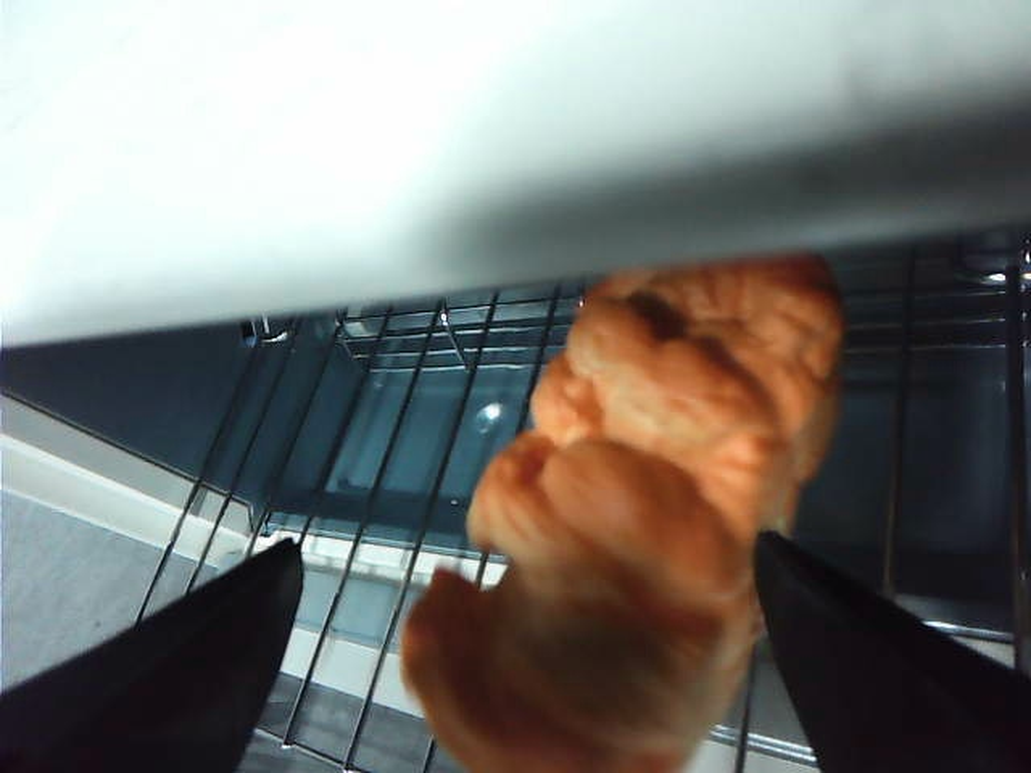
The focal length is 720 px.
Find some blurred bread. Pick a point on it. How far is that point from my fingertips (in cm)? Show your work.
Where the fingertips would meet: pixel (534, 558), depth ≈ 12.3 cm
Blurred bread: pixel (646, 516), depth ≈ 12.0 cm
Forward = object depth - fingertip depth = 12.0 - 12.3 = -0.3 cm
Right of the fingertips ≈ 1.9 cm
Down from the fingertips ≈ -0.8 cm
Straight-line distance = sqrt(forward^2 + right^2 + down^2) = sqrt((-0.3)^2 + 1.9^2 + (-0.8)^2) = 2.1 cm
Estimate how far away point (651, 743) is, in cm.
12.1
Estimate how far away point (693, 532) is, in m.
0.121
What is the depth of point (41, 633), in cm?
41.0
